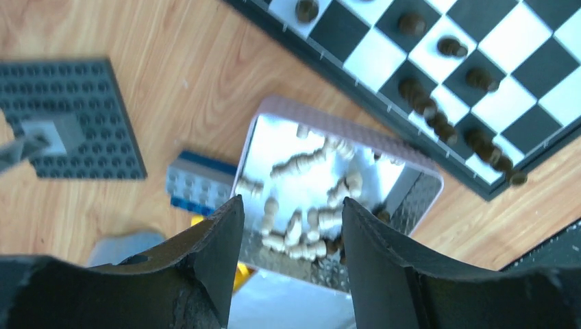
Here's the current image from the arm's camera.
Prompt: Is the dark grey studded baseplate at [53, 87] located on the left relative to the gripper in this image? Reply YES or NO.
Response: YES.

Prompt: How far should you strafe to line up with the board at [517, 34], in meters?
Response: Right: 0.162m.

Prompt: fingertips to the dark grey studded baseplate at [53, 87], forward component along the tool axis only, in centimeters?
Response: Approx. 15.4cm.

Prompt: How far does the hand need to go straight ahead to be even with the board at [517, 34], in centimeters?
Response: Approx. 12.9cm.

